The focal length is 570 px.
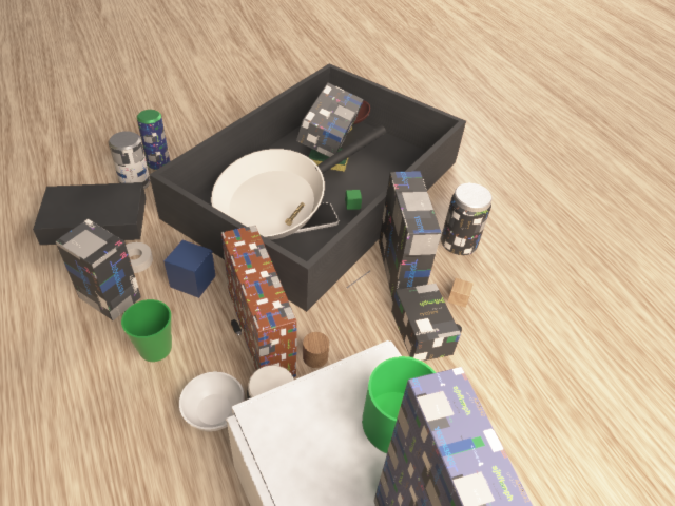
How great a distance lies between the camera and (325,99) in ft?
4.33

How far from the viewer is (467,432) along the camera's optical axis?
44.9 centimetres

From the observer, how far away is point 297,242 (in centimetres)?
119.2

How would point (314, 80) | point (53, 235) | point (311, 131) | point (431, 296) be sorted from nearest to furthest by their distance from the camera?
point (431, 296), point (53, 235), point (311, 131), point (314, 80)

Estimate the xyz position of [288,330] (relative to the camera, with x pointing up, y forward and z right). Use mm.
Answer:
(-118, 870, -75)

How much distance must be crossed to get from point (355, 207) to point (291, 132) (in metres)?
0.33

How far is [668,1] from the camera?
87.38 inches

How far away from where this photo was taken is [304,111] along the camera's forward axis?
57.86 inches

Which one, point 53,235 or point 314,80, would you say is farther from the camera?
point 314,80

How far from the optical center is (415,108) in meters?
1.39

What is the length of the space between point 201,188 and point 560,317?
2.614 feet

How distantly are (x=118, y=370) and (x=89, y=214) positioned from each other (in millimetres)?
359

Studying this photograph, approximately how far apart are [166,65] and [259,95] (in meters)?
0.31

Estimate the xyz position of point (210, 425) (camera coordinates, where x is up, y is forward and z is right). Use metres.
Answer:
(-0.271, 0.901, -0.200)

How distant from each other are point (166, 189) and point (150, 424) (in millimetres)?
457

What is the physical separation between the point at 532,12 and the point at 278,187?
4.513 feet

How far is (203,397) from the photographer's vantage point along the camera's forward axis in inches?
36.73

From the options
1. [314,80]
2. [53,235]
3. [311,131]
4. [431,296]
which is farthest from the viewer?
[314,80]

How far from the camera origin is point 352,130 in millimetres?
1486

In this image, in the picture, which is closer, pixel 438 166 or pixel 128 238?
pixel 128 238

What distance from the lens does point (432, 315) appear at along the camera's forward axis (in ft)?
3.29

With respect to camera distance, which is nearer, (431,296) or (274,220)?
(431,296)

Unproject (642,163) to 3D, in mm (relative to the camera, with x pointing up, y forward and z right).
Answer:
(228, 1466, 782)
